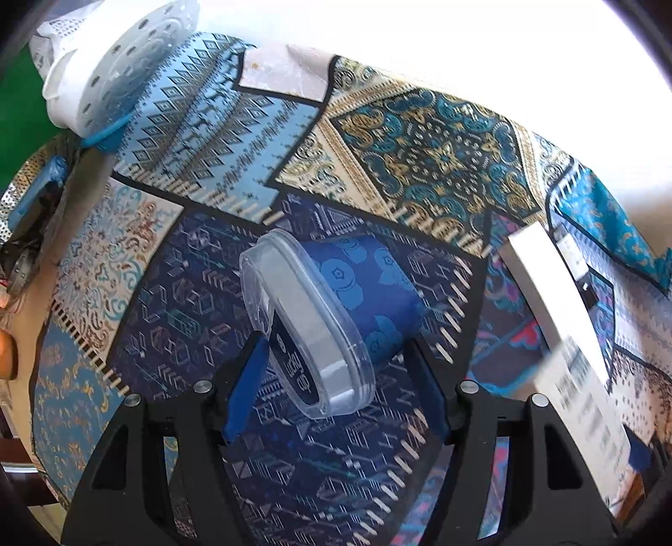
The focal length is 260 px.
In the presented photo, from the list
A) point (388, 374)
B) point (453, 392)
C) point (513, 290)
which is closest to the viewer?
point (453, 392)

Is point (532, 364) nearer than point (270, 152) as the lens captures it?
Yes

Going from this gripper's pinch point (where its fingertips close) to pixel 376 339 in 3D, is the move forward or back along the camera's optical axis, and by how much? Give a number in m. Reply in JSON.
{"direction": "back", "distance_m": 0.044}

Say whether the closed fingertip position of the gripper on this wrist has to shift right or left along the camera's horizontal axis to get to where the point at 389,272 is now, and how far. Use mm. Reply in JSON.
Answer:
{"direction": "right", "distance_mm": 19}

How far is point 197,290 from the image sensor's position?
0.141 meters

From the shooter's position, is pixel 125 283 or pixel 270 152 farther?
pixel 270 152

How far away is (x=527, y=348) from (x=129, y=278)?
0.923 feet

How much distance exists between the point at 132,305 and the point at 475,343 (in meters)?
0.223

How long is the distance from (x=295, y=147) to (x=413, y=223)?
10.7cm

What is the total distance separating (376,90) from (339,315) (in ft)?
0.613

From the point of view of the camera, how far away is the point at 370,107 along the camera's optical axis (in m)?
0.190

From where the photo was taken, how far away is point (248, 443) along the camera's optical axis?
0.362 ft

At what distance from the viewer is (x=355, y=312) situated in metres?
0.083

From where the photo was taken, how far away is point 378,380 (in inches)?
5.01

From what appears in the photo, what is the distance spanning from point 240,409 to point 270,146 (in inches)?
7.27

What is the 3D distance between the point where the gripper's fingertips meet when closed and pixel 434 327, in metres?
0.057

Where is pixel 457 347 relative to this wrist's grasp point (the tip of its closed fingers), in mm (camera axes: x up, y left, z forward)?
(-10, -71, 5)

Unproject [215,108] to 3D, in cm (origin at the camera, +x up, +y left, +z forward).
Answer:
(15.0, 11.2, 18.5)

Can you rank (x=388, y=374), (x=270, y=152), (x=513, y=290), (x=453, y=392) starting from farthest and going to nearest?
(x=270, y=152) → (x=513, y=290) → (x=388, y=374) → (x=453, y=392)

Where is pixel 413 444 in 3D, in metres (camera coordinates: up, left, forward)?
(-0.095, -0.042, 0.114)

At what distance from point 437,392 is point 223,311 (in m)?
0.118

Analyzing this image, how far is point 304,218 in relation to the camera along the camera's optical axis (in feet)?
0.530

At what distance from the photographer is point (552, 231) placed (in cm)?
17.1

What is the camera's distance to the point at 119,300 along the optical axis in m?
0.134

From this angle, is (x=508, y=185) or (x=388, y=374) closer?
(x=388, y=374)

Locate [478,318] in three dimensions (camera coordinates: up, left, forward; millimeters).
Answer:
(-29, -88, 142)

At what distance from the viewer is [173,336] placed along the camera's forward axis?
0.129 metres
